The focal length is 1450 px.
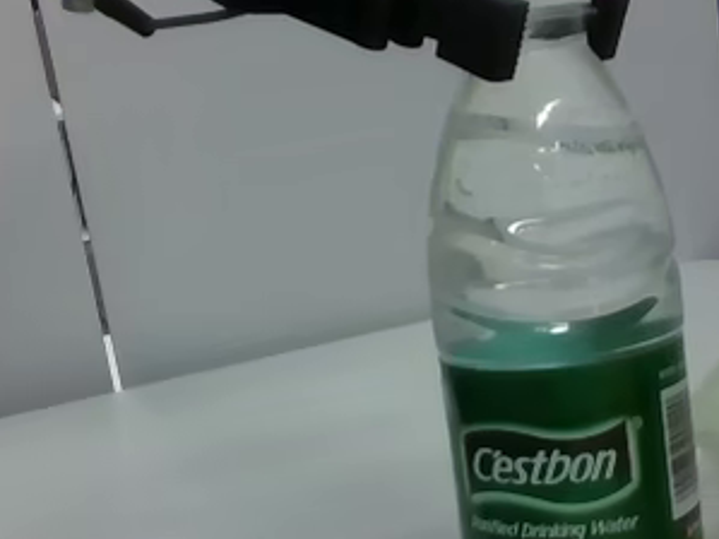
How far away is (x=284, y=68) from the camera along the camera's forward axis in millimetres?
845

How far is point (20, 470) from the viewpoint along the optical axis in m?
0.722

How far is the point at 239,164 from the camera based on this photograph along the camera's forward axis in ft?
2.787

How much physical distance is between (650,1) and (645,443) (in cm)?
59.2

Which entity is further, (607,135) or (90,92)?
(90,92)

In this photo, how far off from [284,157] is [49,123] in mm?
134

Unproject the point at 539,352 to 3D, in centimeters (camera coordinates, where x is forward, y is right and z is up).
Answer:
(34.2, 4.3, -2.0)

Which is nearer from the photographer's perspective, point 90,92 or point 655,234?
point 655,234

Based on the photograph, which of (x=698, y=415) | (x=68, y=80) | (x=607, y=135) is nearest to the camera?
(x=607, y=135)

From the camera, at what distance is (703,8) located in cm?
90.1

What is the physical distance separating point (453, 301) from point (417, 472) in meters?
0.292

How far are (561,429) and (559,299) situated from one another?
3.1 centimetres

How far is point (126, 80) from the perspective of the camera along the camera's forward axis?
82.4 cm

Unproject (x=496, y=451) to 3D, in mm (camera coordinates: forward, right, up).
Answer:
(352, 33, -44)

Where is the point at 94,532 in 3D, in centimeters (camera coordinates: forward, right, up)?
(62.2, -11.3, -11.2)

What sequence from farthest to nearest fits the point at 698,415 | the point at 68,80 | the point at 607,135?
1. the point at 68,80
2. the point at 698,415
3. the point at 607,135

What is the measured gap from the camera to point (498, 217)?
1.125 ft

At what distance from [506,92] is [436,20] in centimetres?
2.3

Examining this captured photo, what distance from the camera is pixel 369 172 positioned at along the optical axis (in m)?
0.870

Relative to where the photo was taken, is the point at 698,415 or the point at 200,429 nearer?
the point at 698,415

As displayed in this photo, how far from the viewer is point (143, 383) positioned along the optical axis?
0.861 meters

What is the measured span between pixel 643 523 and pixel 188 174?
534 mm

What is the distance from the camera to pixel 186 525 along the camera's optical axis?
0.615 metres
